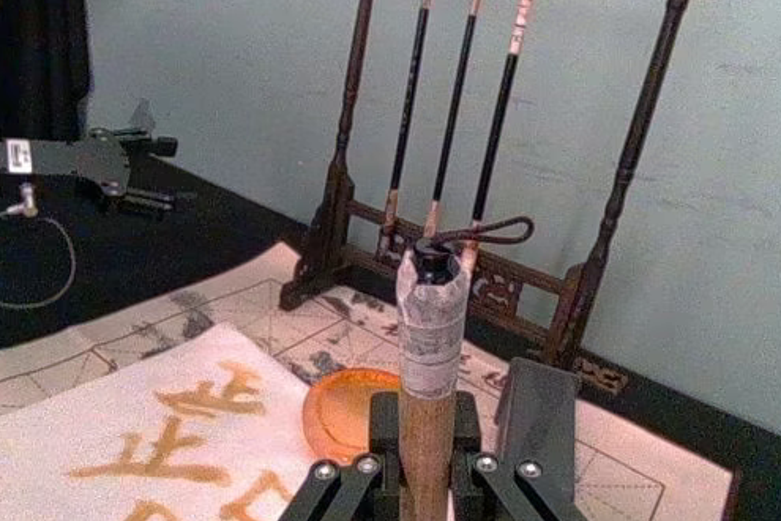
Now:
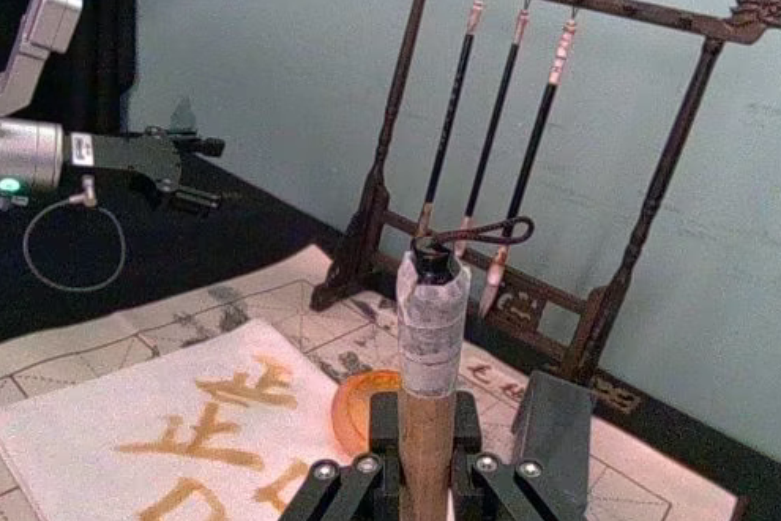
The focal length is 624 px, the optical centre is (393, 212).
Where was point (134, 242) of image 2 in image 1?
[91, 252]
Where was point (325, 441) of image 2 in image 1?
[297, 448]
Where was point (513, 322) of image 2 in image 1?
[491, 308]
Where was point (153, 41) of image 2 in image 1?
[105, 43]
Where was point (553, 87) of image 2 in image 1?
[514, 58]
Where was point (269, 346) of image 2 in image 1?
[235, 351]
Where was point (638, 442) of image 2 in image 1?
[626, 423]
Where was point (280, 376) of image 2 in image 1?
[247, 382]
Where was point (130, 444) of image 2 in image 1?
[83, 468]
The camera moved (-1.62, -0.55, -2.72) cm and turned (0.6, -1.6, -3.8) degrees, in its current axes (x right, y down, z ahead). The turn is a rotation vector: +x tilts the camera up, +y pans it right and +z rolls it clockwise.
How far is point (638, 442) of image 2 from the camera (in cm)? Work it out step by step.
Match in image 1: (626, 423)
Lens distortion: small
Without the rotation = (626, 423) rotated by (-0.6, 1.6, 3.8) degrees = (632, 448)
Shift in x = 632 − 638 = -6 px, too small to triangulate
Depth by eye ≈ 52.9 cm
